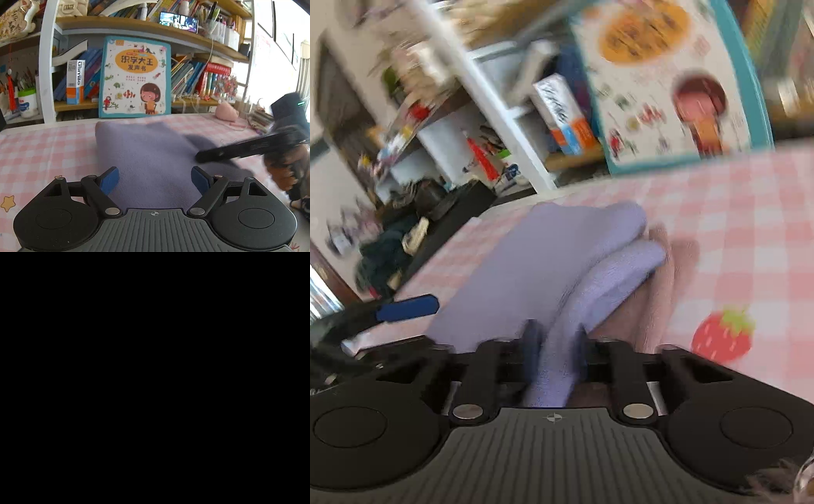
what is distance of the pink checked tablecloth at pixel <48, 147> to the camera That's 26.2 centimeters.
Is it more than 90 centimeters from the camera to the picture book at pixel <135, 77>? no
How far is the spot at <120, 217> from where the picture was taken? The spot at <120, 217> sits about 5.5 centimeters away.
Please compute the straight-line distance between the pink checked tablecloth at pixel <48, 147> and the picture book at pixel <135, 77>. I get 33.7 centimeters.
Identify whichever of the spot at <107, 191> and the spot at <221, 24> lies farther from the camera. The spot at <221, 24> is deeper.
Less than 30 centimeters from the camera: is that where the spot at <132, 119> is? no
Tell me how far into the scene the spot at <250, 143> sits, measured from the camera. Roughly 14.4 centimeters from the viewpoint.
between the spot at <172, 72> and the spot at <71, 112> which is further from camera Farther: the spot at <172, 72>
